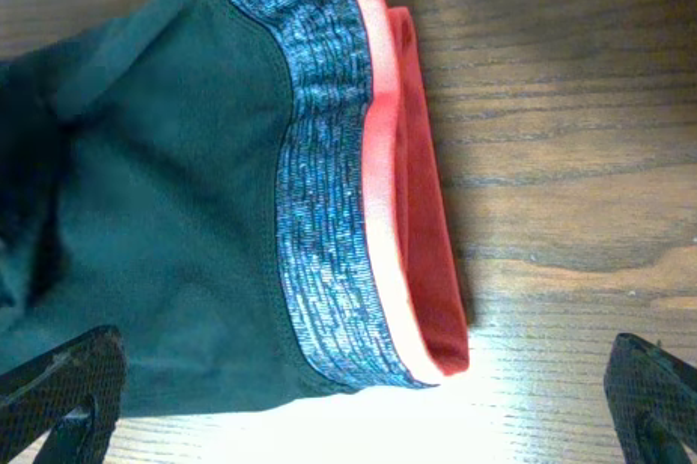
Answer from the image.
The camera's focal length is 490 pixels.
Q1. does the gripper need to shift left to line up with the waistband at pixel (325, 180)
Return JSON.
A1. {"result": true}

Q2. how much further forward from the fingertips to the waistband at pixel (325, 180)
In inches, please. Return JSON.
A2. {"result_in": 3.3}

